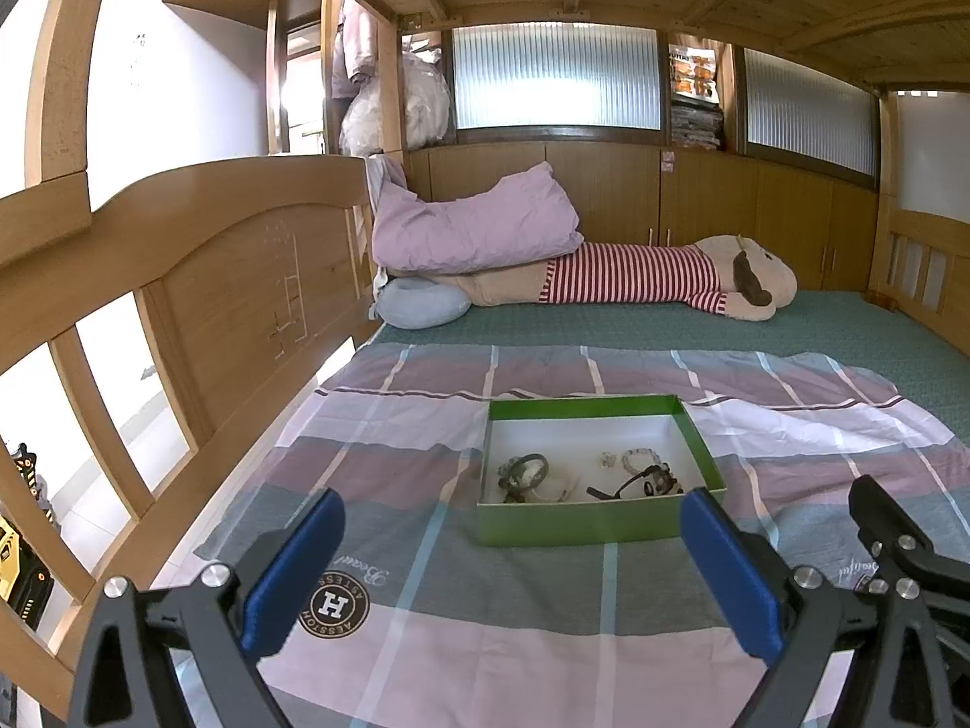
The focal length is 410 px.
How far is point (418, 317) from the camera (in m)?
0.991
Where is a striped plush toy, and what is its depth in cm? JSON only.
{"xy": [643, 279], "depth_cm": 110.4}
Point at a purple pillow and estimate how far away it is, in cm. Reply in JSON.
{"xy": [474, 225], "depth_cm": 99.8}
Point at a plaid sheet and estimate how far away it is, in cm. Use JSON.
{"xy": [510, 649], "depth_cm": 32.0}
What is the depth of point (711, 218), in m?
1.227
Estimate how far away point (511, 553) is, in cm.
42.5
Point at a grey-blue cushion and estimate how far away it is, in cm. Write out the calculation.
Position in the image: (420, 301)
Edge pixels: (376, 296), (465, 314)
Span in pixels = √((465 − 376)² + (314 − 296)²) = 91 px
Physical span ≈ 23.9 cm
Depth = focal length × physical span / span in pixels = 410 × 23.9 / 91 = 107.7 cm
